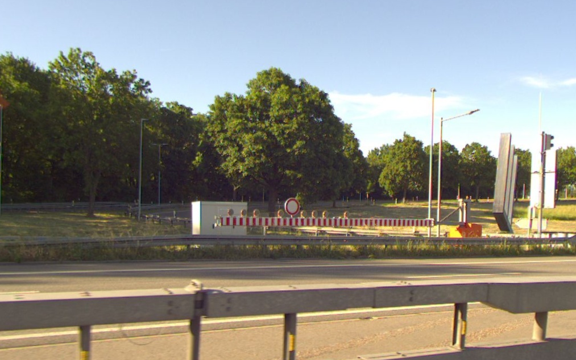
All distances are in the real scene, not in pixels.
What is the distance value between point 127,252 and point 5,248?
310 centimetres

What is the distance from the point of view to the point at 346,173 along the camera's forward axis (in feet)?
168

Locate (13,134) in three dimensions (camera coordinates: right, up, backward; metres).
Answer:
(-28.15, 4.44, -57.47)

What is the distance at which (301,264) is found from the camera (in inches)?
562

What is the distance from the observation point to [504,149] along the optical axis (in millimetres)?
70871

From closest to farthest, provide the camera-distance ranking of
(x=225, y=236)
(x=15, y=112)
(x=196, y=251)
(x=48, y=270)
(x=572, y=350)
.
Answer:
(x=572, y=350)
(x=48, y=270)
(x=196, y=251)
(x=225, y=236)
(x=15, y=112)

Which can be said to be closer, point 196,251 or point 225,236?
point 196,251

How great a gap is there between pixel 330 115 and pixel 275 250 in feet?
104

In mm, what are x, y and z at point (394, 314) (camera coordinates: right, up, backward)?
(1334, -1622, -6971)

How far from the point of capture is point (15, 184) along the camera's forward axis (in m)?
66.4

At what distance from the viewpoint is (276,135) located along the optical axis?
155 ft

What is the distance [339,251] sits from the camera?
19.7m

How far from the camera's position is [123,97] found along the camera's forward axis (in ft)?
160

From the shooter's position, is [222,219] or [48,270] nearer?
[48,270]

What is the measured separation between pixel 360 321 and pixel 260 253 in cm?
1157

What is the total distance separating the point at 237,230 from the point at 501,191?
54971 mm

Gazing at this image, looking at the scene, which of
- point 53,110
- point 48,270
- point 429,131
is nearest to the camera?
point 48,270

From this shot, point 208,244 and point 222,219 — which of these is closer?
point 208,244

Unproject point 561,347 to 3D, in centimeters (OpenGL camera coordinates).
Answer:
(243, -143, -494)

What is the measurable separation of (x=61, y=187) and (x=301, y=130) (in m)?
43.1

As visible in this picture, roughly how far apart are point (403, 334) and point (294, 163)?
46.3m

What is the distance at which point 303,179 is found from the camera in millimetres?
47529

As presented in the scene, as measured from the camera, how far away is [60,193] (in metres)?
76.6
